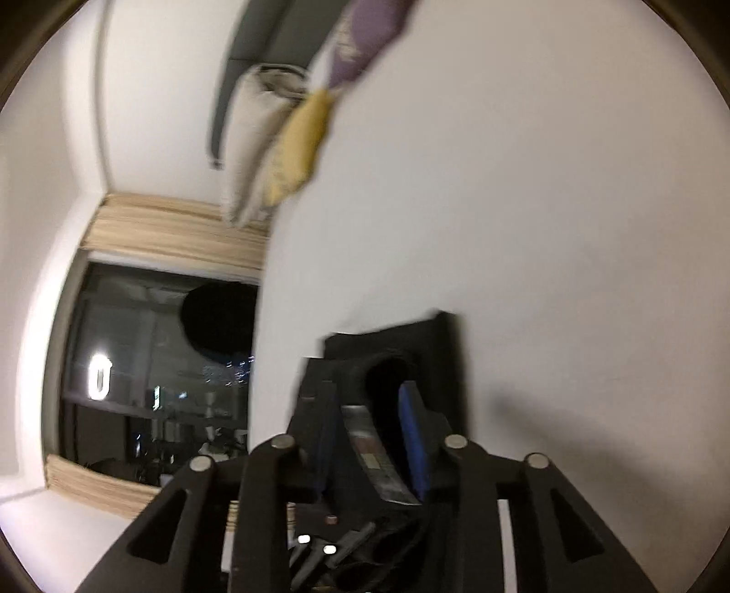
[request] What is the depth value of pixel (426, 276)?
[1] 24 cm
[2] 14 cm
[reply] [1]
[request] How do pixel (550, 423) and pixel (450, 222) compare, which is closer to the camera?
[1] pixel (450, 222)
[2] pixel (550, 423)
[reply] [2]
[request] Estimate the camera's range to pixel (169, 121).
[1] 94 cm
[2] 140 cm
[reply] [2]
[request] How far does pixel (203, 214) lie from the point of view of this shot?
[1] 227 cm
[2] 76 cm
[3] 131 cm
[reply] [1]
